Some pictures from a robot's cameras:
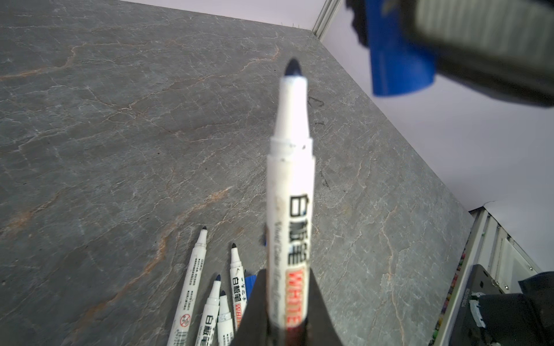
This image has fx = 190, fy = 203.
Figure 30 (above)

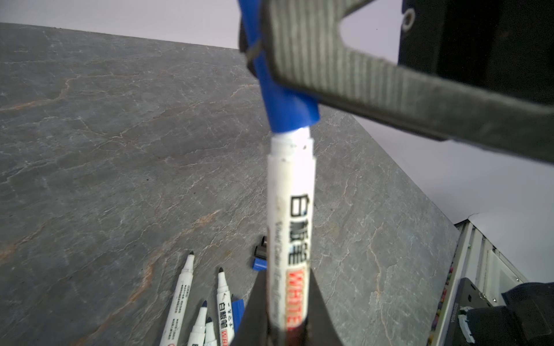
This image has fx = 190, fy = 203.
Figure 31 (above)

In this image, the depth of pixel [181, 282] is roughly 19.6 cm.
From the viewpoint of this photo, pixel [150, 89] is 33.9 cm away.
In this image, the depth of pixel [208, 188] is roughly 27.8 cm.
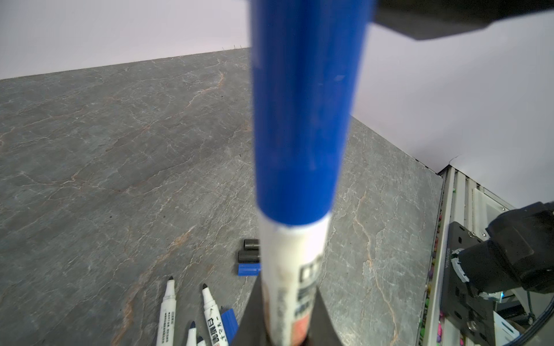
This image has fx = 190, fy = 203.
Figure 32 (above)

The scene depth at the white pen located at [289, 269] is 4.2 cm.
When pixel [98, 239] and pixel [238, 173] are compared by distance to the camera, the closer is pixel [98, 239].
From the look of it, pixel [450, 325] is 27.0 cm from the camera.
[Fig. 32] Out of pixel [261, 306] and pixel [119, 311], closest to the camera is pixel [261, 306].
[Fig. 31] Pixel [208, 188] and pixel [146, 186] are 7.5 cm apart.
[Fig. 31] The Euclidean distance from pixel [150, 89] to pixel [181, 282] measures 30.3 cm.
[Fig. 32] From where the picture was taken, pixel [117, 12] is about 39.3 cm away.
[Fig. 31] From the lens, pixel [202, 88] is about 39.6 cm away.
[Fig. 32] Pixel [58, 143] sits 27.9 cm from the camera.
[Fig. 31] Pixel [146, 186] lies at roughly 24.5 cm from the camera.
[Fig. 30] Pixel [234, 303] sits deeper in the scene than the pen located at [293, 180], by 14.0 cm.
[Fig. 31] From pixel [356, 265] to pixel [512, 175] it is 46.6 cm.
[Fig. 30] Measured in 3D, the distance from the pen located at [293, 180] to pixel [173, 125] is 27.6 cm.
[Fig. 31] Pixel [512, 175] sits 45.5 cm from the camera.
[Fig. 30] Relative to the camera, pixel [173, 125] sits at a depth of 27.3 cm.
